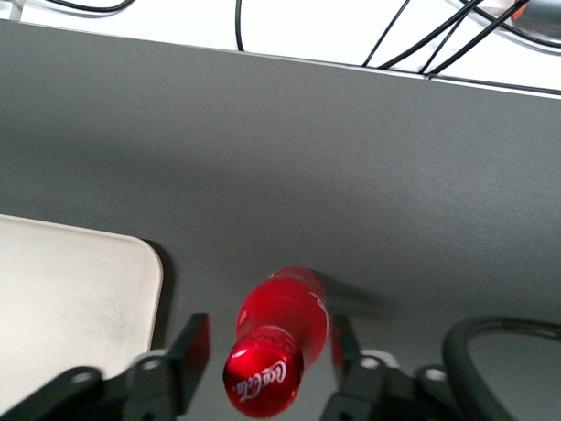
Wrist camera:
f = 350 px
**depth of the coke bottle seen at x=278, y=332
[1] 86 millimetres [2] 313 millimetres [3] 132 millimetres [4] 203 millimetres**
3

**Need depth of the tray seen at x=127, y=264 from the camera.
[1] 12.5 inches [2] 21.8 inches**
1

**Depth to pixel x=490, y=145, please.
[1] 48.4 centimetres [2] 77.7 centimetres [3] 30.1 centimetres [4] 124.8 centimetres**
3

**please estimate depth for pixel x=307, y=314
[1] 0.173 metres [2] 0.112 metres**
1

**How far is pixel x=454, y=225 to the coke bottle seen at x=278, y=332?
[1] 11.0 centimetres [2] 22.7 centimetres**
2

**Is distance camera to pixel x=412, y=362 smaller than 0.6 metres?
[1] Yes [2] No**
1

